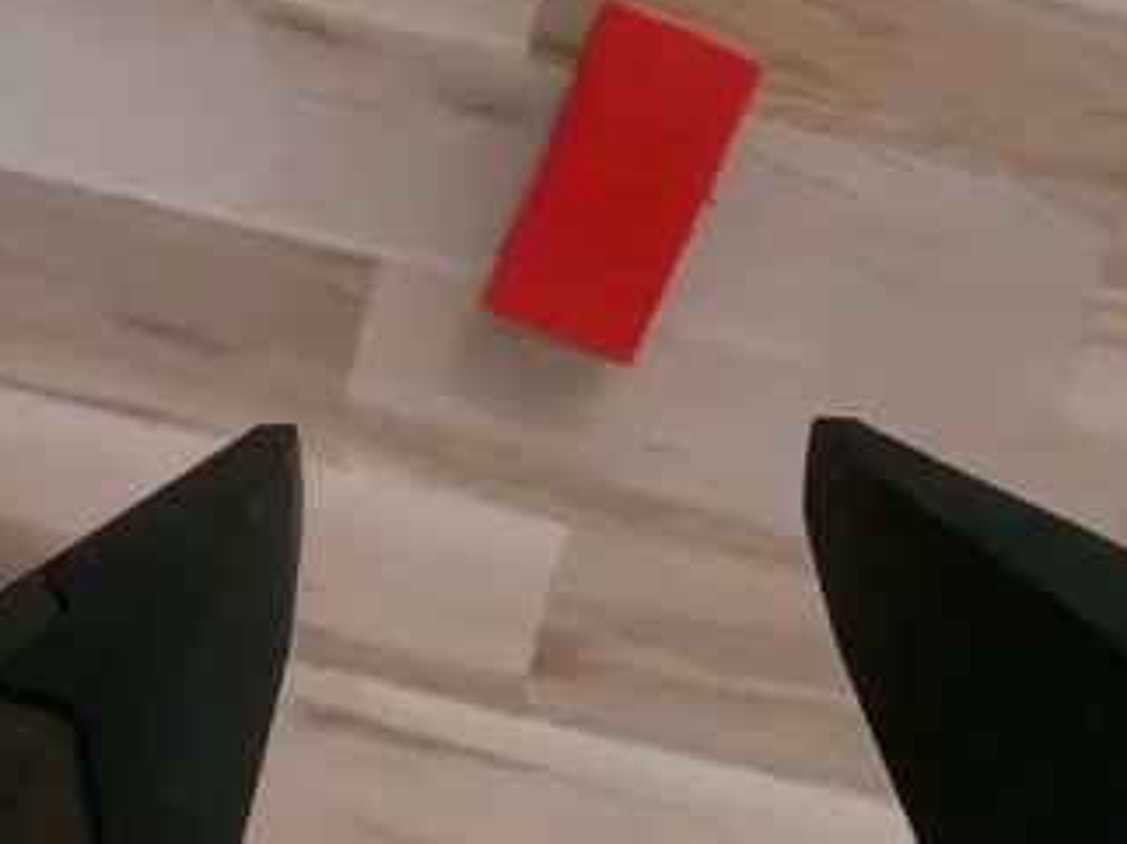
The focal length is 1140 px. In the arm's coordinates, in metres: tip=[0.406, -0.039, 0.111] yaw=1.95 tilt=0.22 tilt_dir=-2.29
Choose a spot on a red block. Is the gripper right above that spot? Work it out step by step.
Red block: at (621, 176)
Going straight down, the gripper lands at: (571, 282)
Offset right in the picture ≈ 0.009 m
Offset up in the picture ≈ 0.019 m
Picture right, in the arm's axes = (cos(yaw), sin(yaw)) = (cos(1.95), sin(1.95)) = (-0.370, 0.929)
Picture up, in the arm's axes = (-sin(yaw), cos(yaw)) = (-0.929, -0.370)
Move = offset right * picture right + offset up * picture up = 0.009 * (-0.370, 0.929) + 0.019 * (-0.929, -0.370) = (-0.021, 0.001) m
Goal = tip + move = (0.406, -0.039) + (-0.021, 0.001) = (0.385, -0.038) m
Distance to move = sqrt((-0.021)^2 + 0.001^2) = 0.021 m
Lined up (within 0.02 m)? 0.021 >= 0.02, so no
